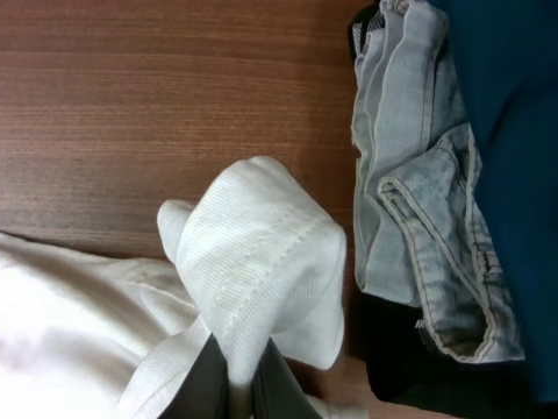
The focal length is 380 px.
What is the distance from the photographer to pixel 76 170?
0.856 feet

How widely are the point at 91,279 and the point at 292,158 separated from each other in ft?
0.535

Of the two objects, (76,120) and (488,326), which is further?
(76,120)

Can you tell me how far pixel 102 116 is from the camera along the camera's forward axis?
26.5 centimetres

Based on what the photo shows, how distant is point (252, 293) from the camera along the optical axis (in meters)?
0.084

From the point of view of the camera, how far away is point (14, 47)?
0.268m

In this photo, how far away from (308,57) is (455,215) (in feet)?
0.487

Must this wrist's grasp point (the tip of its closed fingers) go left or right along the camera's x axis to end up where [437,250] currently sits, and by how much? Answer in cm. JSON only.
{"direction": "right", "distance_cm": 9.1}

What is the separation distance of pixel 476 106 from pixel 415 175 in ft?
0.147

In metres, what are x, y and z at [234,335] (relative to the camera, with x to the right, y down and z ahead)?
(-0.010, 0.027, 0.080)

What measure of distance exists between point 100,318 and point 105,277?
2.8cm

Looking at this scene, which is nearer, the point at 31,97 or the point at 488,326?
the point at 488,326

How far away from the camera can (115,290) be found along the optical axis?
0.818ft

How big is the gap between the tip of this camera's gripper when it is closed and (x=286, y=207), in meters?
0.037

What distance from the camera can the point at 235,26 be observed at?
273 millimetres

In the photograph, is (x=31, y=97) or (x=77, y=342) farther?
(x=31, y=97)

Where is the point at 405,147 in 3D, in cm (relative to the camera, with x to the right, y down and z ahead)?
(6.9, -3.4, 21.4)

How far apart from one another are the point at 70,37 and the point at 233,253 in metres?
0.268

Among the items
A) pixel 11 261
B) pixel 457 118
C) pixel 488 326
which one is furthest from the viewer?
pixel 11 261

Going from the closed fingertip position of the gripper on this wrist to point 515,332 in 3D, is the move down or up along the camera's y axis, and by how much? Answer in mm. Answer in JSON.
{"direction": "down", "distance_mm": 24}

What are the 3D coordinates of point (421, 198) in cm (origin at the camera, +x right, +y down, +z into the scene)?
(7.3, -0.6, 20.2)

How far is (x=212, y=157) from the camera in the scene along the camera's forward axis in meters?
0.264

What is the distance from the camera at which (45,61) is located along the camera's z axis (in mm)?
267

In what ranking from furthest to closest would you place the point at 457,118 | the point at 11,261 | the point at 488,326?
1. the point at 11,261
2. the point at 457,118
3. the point at 488,326

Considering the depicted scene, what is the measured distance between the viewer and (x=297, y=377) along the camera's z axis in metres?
0.252

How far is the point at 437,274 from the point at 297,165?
113mm

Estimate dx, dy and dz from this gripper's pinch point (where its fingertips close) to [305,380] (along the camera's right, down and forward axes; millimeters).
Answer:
(25, 79, 158)
